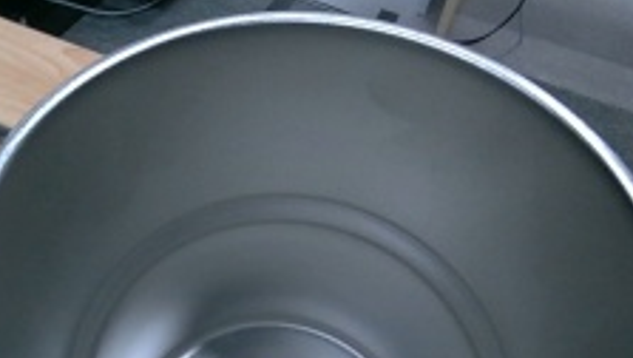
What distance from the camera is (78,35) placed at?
1.492 m

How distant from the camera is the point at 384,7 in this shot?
5.645ft

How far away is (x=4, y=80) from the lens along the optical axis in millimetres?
369

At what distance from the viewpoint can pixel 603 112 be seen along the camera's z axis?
5.027ft

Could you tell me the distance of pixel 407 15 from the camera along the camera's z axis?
1705mm

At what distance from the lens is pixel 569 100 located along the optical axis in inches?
60.98

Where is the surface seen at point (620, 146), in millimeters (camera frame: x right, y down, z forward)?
(662, -67, 1464)

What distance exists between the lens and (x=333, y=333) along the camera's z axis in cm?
12.2

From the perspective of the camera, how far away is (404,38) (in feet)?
0.304

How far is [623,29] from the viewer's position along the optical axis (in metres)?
1.776
